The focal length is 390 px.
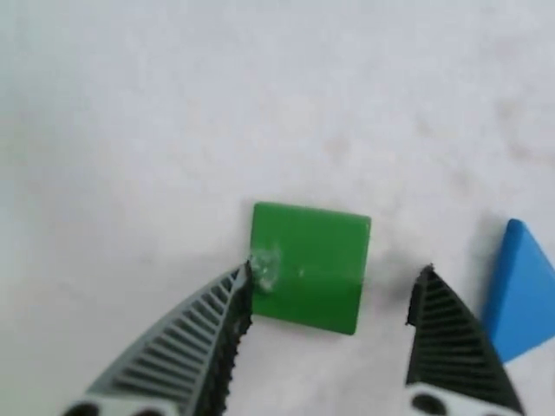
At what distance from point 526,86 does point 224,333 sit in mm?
110

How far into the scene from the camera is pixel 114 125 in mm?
131

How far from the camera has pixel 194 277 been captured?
5.17 inches

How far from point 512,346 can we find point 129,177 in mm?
129

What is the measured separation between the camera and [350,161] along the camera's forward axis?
0.123m

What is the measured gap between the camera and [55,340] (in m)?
0.139

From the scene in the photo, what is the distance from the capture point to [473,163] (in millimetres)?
118

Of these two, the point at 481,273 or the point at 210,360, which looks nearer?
the point at 210,360

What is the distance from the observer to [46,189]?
0.446 ft

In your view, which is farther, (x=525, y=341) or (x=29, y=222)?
(x=29, y=222)

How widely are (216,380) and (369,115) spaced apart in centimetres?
8.6

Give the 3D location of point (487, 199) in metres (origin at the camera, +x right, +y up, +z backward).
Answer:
(0.063, 0.003, -0.119)

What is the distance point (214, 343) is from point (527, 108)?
110 millimetres

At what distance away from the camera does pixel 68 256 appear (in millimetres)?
136

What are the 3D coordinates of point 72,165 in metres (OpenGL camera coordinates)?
(-0.070, 0.015, -0.134)

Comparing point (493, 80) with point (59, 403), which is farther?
point (59, 403)

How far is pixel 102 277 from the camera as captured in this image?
13.5 centimetres

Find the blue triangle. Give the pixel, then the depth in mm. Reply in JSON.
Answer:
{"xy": [519, 291], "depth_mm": 111}

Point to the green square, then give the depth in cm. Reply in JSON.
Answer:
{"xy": [308, 264], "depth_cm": 11.8}
